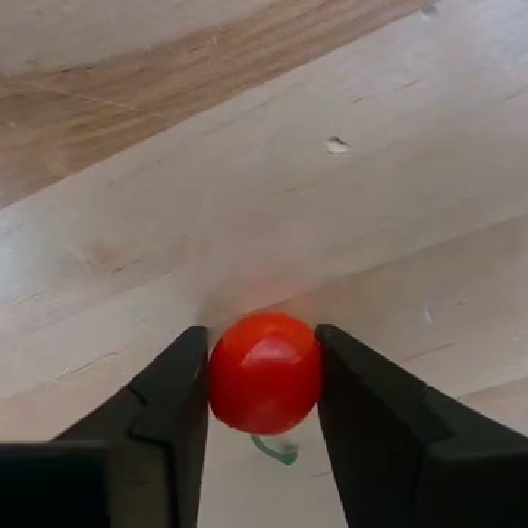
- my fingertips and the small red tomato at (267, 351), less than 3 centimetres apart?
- yes
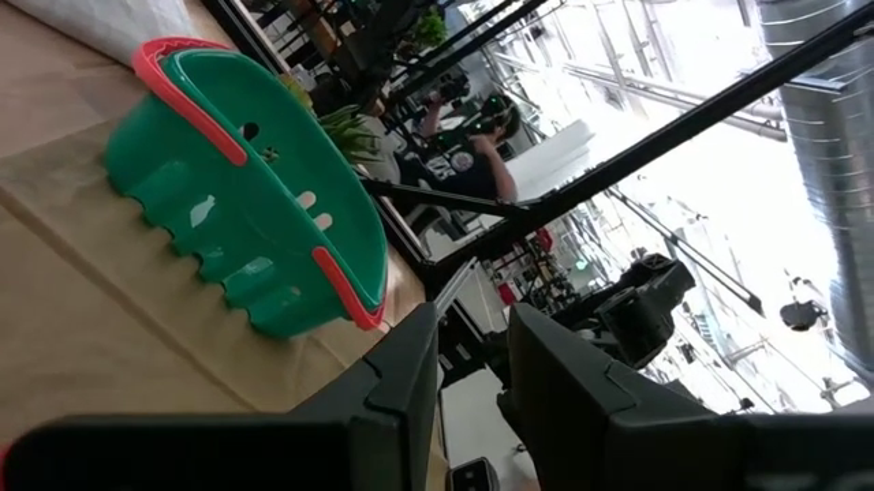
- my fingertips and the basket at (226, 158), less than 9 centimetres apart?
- no
